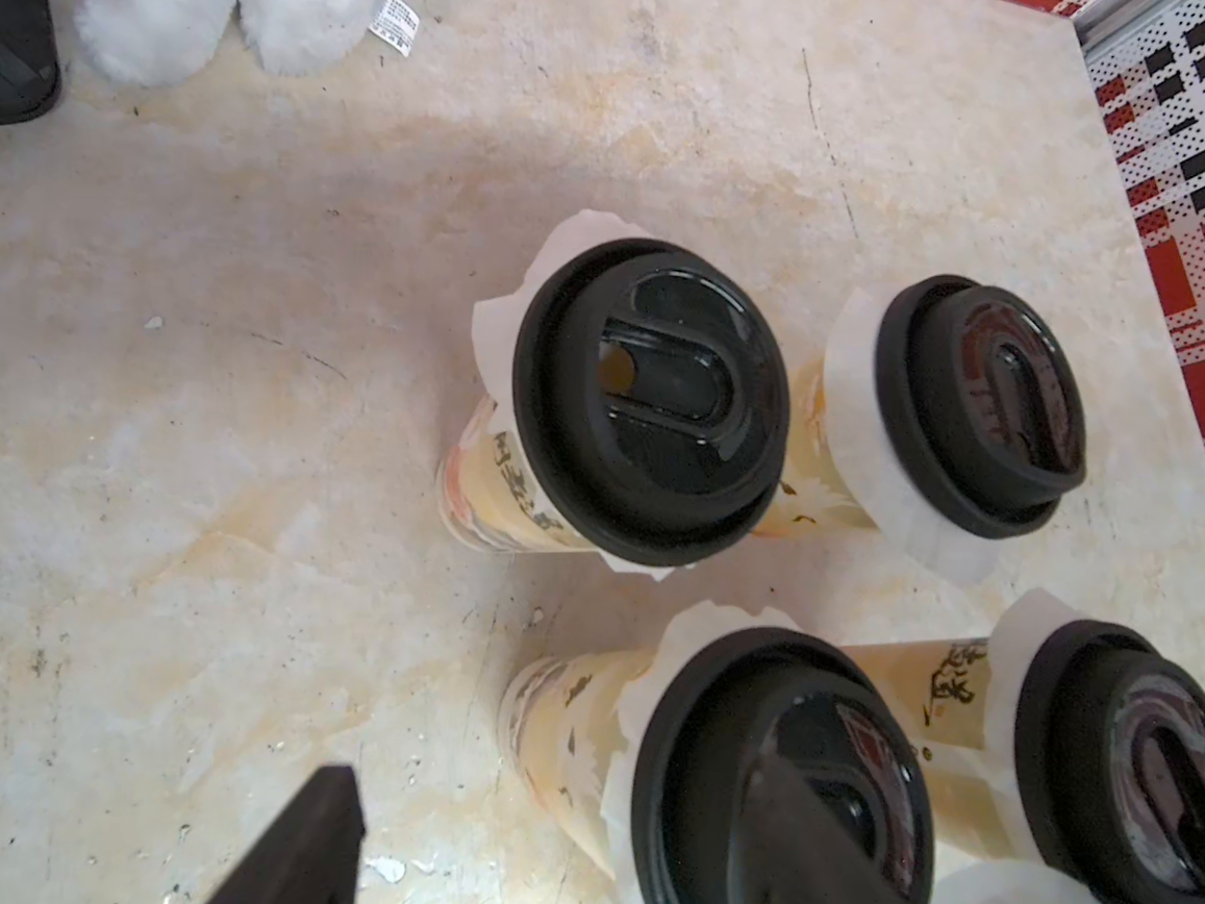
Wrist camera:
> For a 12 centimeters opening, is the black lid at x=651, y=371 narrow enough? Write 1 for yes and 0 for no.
1
